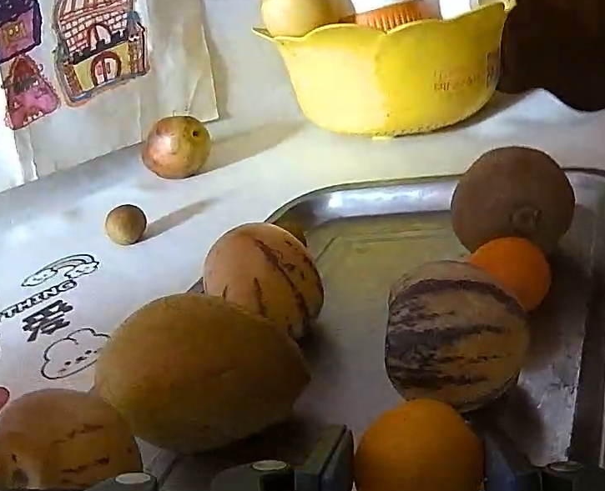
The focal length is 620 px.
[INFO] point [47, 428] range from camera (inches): 6.4
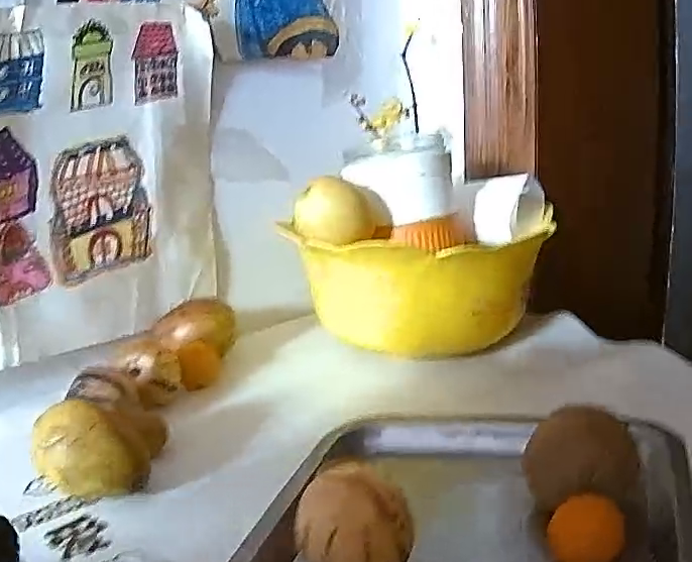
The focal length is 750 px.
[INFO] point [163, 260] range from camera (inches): 22.9
